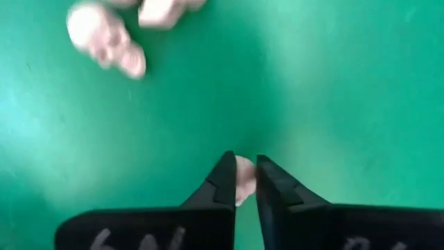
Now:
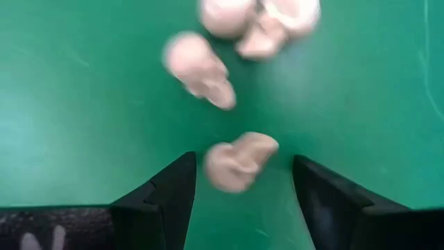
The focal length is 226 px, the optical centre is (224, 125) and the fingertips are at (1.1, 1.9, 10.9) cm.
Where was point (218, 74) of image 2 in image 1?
[121, 42]
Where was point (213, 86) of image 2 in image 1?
[117, 54]
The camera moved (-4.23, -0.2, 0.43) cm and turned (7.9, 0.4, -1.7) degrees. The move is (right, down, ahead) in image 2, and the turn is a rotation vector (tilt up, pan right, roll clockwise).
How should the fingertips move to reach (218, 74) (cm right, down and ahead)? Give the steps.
In image 1: (121, 42)
Lens distortion: small
Corrected for the turn = (121, 42) rotated by (-7.9, -0.4, 1.7) degrees = (125, 73)
Shift in x = 125 - 218 = -93 px
Pixels from centre = 125 - 224 = -99 px
Depth = (focal length * move right - pixels from centre * move ahead) / shift = (226 * (-4.23) - (-99) * 0.43) / (-93) = (-955.98 - (-42.57)) / (-93) = -913.41 / (-93) = 9.8 cm
Right of the camera = (x - centre x) * depth / focal length = (218 - 224) * 9.8 / 226 = -0.3 cm
Down from the camera = (y - centre y) * depth / focal length = (74 - 125) * 9.8 / 226 = -2.2 cm
Offset = (right, down, depth) - fingertips = (-0.3, -2.2, 9.8) - (1.1, 1.9, 10.9) = (-1.4, -4.1, -1.1) cm
Would the fingertips close on that exact spot? no
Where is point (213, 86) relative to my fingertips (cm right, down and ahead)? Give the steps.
In image 1: (117, 54)
Lens distortion: small
Corrected for the turn = (117, 54) rotated by (-7.9, -0.4, 1.7) degrees = (120, 84)
Shift in x = 120 - 213 = -93 px
Pixels from centre = 120 - 224 = -104 px
Depth = (focal length * move right - pixels from centre * move ahead) / shift = (226 * (-4.23) - (-104) * 0.43) / (-93) = (-955.98 - (-44.72)) / (-93) = -911.26 / (-93) = 9.8 cm
Right of the camera = (x - centre x) * depth / focal length = (213 - 224) * 9.8 / 226 = -0.5 cm
Down from the camera = (y - centre y) * depth / focal length = (86 - 125) * 9.8 / 226 = -1.7 cm
Offset = (right, down, depth) - fingertips = (-0.5, -1.7, 9.8) - (1.1, 1.9, 10.9) = (-1.6, -3.6, -1.1) cm
Would the fingertips close on that exact spot? no
